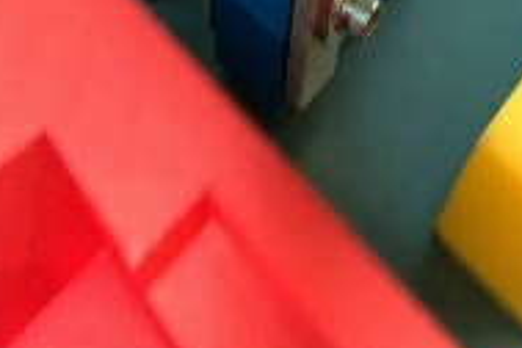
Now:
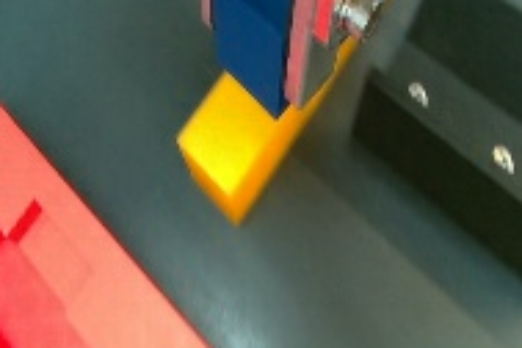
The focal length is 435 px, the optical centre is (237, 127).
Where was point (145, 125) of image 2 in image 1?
[335, 127]
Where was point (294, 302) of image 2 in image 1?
out of view
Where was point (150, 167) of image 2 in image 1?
[351, 198]
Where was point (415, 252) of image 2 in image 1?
out of view
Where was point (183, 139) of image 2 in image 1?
[494, 138]
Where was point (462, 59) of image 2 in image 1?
out of view
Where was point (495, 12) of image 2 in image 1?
out of view
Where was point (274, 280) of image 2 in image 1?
out of view
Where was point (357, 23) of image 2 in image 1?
moved
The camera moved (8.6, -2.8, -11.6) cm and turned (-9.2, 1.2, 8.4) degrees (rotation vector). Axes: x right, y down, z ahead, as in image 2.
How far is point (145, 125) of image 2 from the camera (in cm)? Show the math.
Match in image 1: (335, 127)
Lens distortion: small
Corrected for the turn = (335, 127) rotated by (9.2, -1.2, -8.4) degrees = (321, 43)
Parallax in x = 321 - 145 = 176 px
Pixels from centre = 321 - 237 = 84 px
Depth = (focal length * move right - pixels from centre * move ahead) / parallax = (435 * 8.6 - 84 * (-11.6)) / 176 = (3741 - (-974.4)) / 176 = 4715.4 / 176 = 26.8 cm
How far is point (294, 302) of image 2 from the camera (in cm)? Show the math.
Match in image 1: out of view, so can't triangulate
Depth by eye: about 22.5 cm
